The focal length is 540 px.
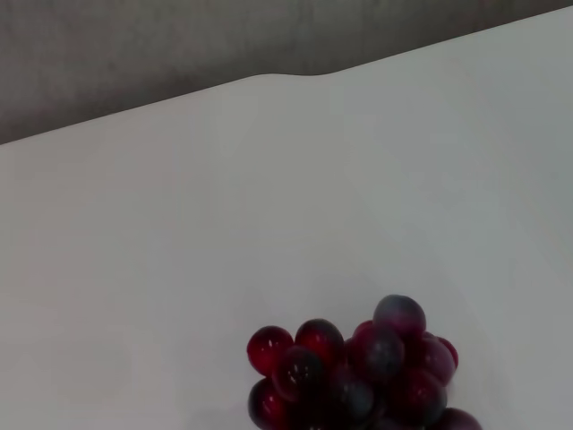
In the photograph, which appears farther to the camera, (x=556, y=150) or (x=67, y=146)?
(x=67, y=146)

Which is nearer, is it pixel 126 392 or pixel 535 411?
pixel 535 411

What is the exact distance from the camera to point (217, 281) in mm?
299

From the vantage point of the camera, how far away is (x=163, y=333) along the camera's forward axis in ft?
0.926

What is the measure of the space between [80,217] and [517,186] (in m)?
0.267

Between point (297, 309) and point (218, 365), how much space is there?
0.157ft

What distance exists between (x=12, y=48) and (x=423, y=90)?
0.937 ft

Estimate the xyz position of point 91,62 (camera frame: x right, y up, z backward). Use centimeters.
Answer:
(-13.7, 11.3, -39.9)

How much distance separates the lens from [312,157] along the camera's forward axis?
356mm

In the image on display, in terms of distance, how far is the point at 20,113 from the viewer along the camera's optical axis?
42.0 centimetres

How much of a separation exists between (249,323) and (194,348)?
30 mm

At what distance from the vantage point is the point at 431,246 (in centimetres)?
29.3

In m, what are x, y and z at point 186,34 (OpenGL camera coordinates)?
(-0.068, 0.133, -0.398)

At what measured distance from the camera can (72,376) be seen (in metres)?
0.274

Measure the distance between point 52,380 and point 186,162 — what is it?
0.162 m

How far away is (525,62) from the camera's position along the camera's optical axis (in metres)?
0.388

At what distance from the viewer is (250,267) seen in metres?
0.302

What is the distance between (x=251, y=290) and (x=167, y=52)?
20.9 cm

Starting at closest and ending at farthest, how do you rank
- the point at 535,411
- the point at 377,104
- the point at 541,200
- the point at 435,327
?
1. the point at 535,411
2. the point at 435,327
3. the point at 541,200
4. the point at 377,104

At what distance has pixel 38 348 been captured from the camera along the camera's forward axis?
0.948 feet

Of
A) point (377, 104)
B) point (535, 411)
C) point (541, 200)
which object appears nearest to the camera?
point (535, 411)

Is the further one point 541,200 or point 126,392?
point 541,200

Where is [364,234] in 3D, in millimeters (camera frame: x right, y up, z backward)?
(47, -9, -305)
